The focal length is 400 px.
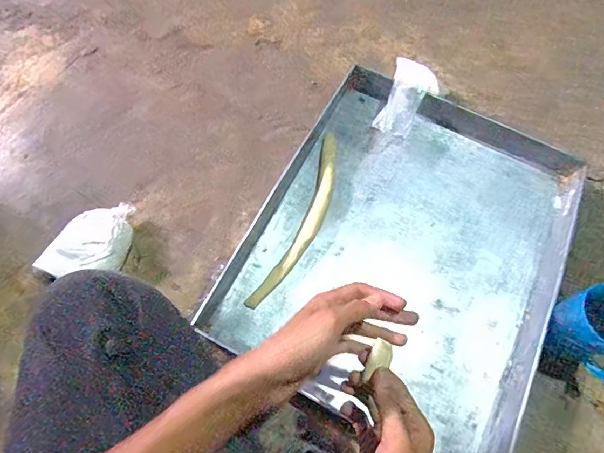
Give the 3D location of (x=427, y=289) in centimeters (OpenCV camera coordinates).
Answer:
(18.6, 9.3, 59.4)

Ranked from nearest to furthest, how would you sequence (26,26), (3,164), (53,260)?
1. (53,260)
2. (3,164)
3. (26,26)

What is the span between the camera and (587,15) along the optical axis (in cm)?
84.3

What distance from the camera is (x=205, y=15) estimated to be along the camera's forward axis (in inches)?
29.83

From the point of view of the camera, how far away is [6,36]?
2.359ft

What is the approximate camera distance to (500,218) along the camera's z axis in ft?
2.090

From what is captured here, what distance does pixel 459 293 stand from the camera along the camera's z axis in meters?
0.590

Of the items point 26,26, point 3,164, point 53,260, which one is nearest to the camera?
point 53,260

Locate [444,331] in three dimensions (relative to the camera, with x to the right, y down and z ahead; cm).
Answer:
(20.2, 14.9, 57.0)

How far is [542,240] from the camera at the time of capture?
62.2cm

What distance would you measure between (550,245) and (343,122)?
377mm

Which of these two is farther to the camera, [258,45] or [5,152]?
[258,45]

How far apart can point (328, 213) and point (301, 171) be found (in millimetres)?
84

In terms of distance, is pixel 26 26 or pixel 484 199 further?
pixel 26 26

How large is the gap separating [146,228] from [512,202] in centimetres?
57.3

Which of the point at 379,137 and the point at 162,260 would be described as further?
the point at 379,137

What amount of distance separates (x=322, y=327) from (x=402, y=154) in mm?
430

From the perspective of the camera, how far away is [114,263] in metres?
0.562

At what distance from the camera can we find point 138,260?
58.1 centimetres

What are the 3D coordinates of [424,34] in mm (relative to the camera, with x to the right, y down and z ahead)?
(239, -377, 789)

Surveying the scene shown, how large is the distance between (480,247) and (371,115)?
28.1cm

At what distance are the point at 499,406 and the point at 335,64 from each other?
606 millimetres

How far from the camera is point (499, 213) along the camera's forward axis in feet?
2.097
